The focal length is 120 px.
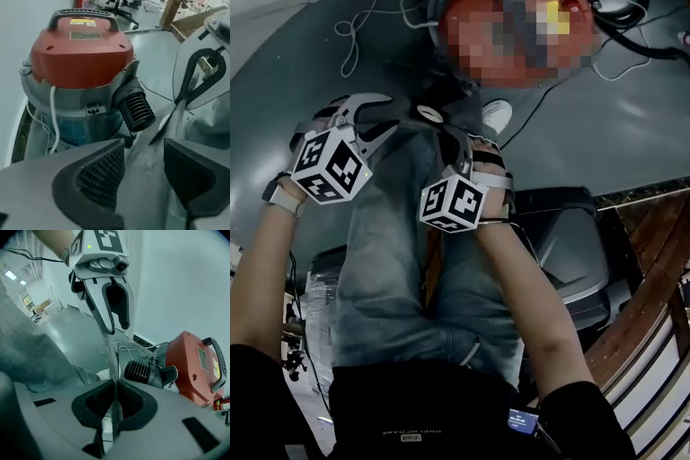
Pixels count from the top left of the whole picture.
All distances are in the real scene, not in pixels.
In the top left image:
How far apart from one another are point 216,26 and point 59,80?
0.828ft

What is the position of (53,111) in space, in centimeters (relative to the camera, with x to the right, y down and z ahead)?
(-11.7, -0.2, 23.6)

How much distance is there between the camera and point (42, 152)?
0.528 metres

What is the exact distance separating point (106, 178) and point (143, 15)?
2.293 metres

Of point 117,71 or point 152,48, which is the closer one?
point 117,71

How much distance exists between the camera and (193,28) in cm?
98.6

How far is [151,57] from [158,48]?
0.732ft

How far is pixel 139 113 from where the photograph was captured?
0.201m

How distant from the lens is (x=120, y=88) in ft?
0.721

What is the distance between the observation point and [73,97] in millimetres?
235

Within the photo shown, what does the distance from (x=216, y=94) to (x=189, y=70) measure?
0.052m

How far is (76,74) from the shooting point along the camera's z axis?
20.1 cm

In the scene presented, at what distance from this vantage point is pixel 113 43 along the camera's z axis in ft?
0.690

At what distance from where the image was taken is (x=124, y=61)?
22.1cm

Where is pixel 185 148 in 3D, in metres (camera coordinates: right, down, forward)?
(0.045, 0.025, 0.075)

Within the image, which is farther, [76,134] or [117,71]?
[76,134]

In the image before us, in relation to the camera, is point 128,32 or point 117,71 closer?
point 117,71
